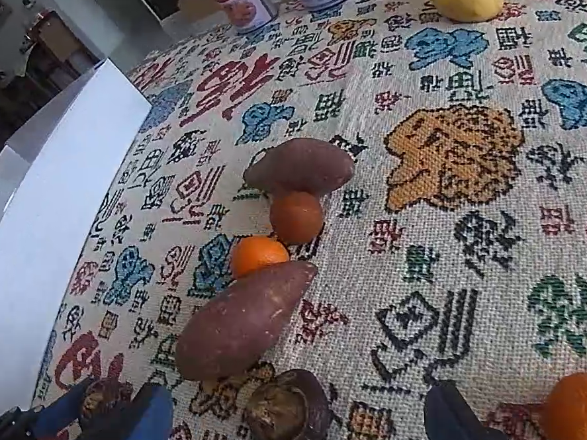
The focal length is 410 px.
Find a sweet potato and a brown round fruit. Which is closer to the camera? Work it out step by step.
Sweet potato: at (229, 334), depth ≈ 19.7 cm
Brown round fruit: at (295, 215), depth ≈ 22.6 cm
Depths: 19.7 < 22.6
Closer: sweet potato
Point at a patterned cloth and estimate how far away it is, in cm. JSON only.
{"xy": [586, 178], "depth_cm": 17.5}
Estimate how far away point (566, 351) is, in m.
0.146
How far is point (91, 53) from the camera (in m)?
3.477
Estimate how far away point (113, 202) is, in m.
0.408
